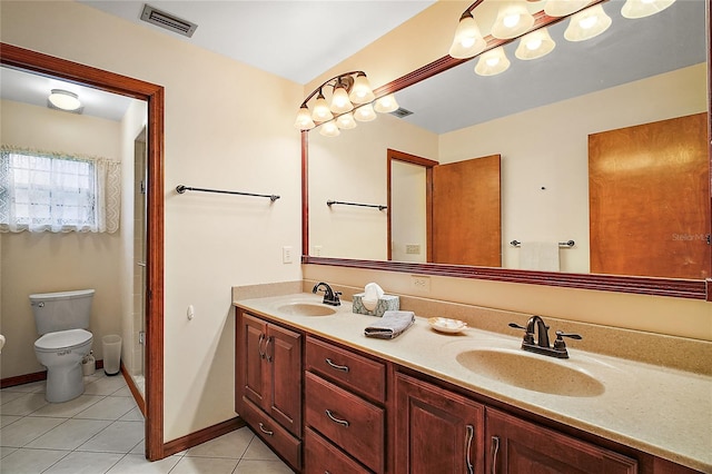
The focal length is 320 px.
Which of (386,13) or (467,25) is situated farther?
(386,13)

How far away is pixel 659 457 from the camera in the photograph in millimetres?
674

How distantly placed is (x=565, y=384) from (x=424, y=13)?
1.85 m

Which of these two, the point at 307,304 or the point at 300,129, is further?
the point at 300,129

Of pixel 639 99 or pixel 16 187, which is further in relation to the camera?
pixel 16 187

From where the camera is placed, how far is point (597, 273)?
47.4 inches

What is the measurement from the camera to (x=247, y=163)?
2.28 m

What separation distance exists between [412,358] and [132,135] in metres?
2.96

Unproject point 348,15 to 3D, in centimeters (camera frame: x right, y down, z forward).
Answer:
(-4, -122, 178)

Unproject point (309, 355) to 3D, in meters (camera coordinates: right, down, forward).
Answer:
(-0.22, 0.57, 1.56)

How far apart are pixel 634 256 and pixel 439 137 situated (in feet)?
3.22

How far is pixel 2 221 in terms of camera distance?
273 centimetres

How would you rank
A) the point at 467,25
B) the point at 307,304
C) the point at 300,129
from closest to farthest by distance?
the point at 467,25 < the point at 307,304 < the point at 300,129

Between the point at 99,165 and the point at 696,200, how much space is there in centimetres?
420

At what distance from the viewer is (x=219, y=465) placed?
1839 mm

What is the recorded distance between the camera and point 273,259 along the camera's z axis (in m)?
2.40

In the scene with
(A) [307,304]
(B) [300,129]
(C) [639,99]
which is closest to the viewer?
(C) [639,99]

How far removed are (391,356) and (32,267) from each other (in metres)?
3.48

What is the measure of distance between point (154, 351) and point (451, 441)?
1715 mm

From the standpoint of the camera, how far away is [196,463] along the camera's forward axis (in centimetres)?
186

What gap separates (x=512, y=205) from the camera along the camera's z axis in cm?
145

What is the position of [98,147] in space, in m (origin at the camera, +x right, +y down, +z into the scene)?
(-2.54, -0.88, 3.20)

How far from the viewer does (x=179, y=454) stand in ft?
6.35
